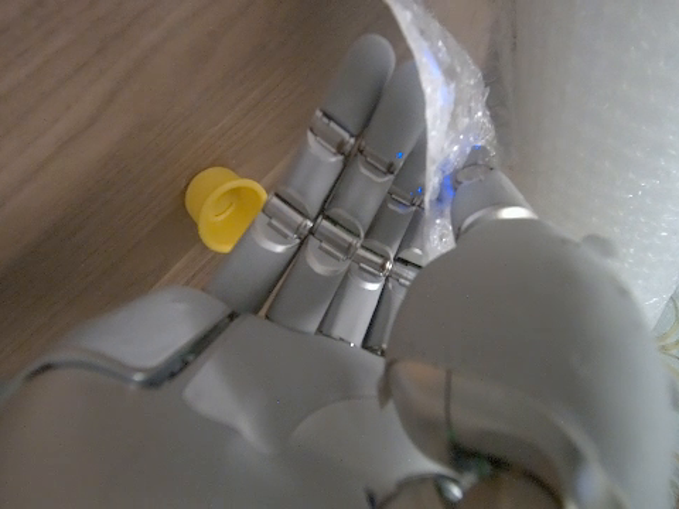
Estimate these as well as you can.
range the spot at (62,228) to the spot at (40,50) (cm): 9
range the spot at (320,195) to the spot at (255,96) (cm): 17
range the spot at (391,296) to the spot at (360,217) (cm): 3
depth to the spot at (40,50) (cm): 15
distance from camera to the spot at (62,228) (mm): 195
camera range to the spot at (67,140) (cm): 18
